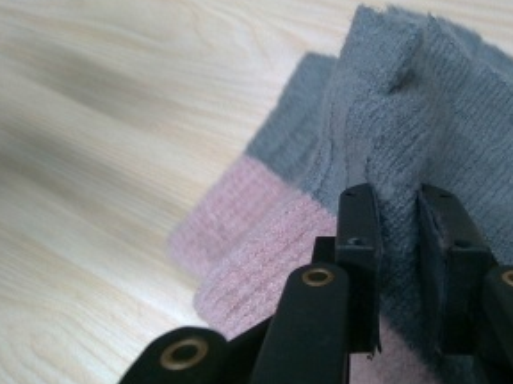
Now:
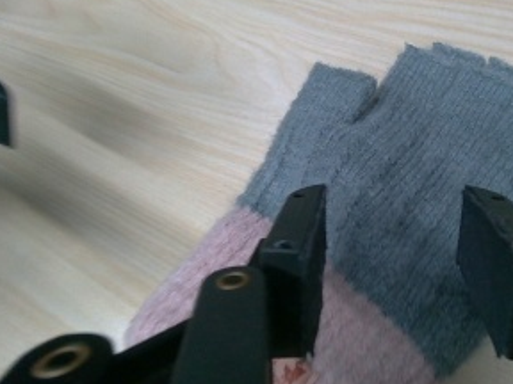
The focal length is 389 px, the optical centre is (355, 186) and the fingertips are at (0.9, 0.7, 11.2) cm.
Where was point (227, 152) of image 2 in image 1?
[211, 111]
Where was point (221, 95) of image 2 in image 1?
[202, 60]
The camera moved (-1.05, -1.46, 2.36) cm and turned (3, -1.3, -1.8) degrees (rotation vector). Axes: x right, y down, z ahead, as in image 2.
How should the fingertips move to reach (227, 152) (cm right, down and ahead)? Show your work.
Match in image 1: (211, 111)
Lens distortion: small
Without the rotation = (211, 111) rotated by (-3, 1.3, 1.8) degrees = (224, 128)
Disparity in y = 128 − 152 = -24 px
Pixels from centre = 128 − 186 = -58 px
Depth = (focal length × move down − pixels from centre × move ahead) ÷ disparity = (389 × (-1.46) − (-58) × 2.36) ÷ (-24) = (-567.94 − (-136.88)) ÷ (-24) = -431.06 ÷ (-24) = 18.0 cm
Right of the camera = (x − centre x) × depth ÷ focal length = (227 − 355) × 18.0 ÷ 389 = -5.9 cm
Down from the camera = (y − centre y) × depth ÷ focal length = (152 − 186) × 18.0 ÷ 389 = -1.6 cm
From the fingertips = (right, down, depth) − fingertips = (-5.9, -1.6, 18.0) − (0.9, 0.7, 11.2) = (-6.8, -2.3, 6.8) cm
Is that point where the fingertips would close? no
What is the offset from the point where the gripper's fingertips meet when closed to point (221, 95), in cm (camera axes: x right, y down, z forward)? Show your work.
Match in image 1: (202, 60)
Lens distortion: small
Without the rotation = (202, 60) rotated by (-3, 1.3, 1.8) degrees = (218, 79)
Disparity in y = 79 − 95 = -16 px
Pixels from centre = 79 − 186 = -107 px
Depth = (focal length × move down − pixels from centre × move ahead) ÷ disparity = (389 × (-1.46) − (-107) × 2.36) ÷ (-16) = (-567.94 − (-252.52)) ÷ (-16) = -315.42 ÷ (-16) = 19.7 cm
Right of the camera = (x − centre x) × depth ÷ focal length = (221 − 355) × 19.7 ÷ 389 = -6.8 cm
Down from the camera = (y − centre y) × depth ÷ focal length = (95 − 186) × 19.7 ÷ 389 = -4.6 cm
From the fingertips = (right, down, depth) − fingertips = (-6.8, -4.6, 19.7) − (0.9, 0.7, 11.2) = (-7.7, -5.3, 8.5) cm
Is that point where the fingertips would close? no
